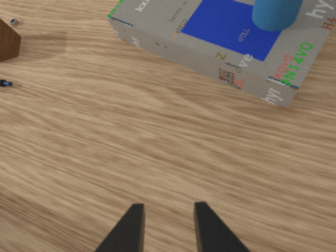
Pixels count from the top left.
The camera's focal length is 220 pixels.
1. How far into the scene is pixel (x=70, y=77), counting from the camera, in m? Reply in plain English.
Pixel (x=70, y=77) sits 0.254m from the camera.
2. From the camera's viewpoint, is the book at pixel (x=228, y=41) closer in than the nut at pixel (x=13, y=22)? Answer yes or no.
yes
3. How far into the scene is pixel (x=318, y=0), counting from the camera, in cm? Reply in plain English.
Looking through the camera, pixel (x=318, y=0) is about 17.9cm away.
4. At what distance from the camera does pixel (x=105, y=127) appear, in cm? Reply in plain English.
From the lens, pixel (x=105, y=127) is about 22.0cm away.
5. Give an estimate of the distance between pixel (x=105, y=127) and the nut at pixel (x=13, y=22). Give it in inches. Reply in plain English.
A string stretched from pixel (x=105, y=127) to the nut at pixel (x=13, y=22) would measure 8.9in.
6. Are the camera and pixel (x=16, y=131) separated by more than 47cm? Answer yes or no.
no
